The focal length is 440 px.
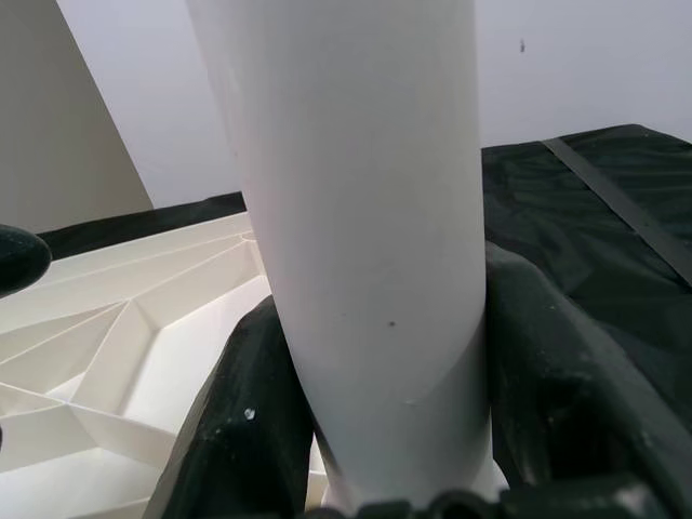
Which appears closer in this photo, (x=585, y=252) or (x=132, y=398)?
(x=132, y=398)

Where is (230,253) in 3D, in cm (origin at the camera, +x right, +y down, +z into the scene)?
(-9.1, 0.0, 34.1)

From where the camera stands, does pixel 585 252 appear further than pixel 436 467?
Yes

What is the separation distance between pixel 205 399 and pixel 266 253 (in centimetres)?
2.3

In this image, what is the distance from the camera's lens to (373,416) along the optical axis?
68mm

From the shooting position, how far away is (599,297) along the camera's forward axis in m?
0.269

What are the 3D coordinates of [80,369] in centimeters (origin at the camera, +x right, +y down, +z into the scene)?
(-16.4, 7.1, 26.7)

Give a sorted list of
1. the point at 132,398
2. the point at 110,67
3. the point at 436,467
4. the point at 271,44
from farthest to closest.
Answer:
1. the point at 110,67
2. the point at 132,398
3. the point at 436,467
4. the point at 271,44

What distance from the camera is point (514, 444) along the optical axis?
67mm

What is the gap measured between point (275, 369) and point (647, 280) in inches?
11.72

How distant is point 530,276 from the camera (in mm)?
70

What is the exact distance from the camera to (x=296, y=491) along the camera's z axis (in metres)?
0.068

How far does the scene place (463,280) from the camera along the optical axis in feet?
0.207

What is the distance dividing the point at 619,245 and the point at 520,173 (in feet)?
0.561

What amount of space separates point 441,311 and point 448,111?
2.7cm

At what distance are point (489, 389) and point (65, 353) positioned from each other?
0.277 meters

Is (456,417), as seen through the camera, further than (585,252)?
No

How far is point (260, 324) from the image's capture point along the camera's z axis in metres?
0.073

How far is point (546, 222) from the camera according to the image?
375 mm

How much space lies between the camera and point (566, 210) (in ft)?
1.289

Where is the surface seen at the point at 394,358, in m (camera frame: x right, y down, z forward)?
(0.007, 0.015, 0.063)

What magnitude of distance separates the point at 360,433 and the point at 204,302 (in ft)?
0.873

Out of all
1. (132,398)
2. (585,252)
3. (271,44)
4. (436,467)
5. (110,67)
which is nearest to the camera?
(271,44)
